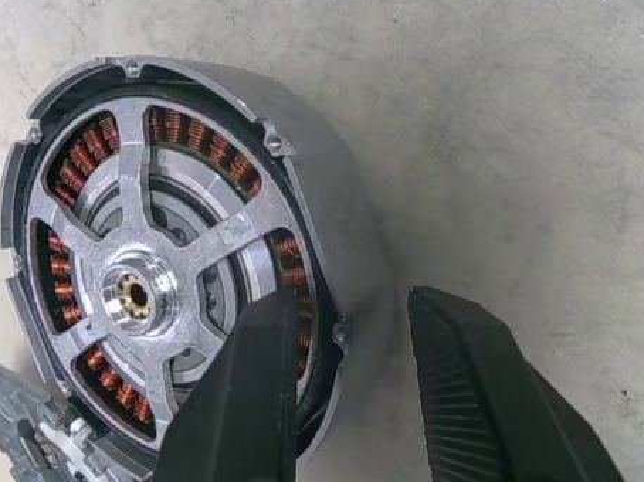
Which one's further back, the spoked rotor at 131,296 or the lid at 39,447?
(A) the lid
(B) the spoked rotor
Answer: A
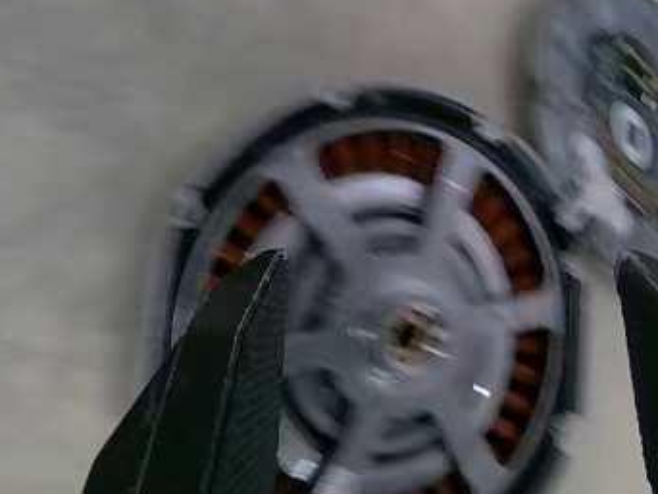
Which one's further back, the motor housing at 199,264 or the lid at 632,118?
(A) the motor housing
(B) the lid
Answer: B
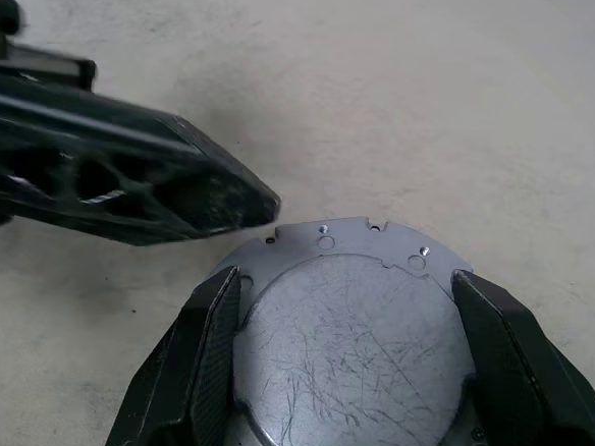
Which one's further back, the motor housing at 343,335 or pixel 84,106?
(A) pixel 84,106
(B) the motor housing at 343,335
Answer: B
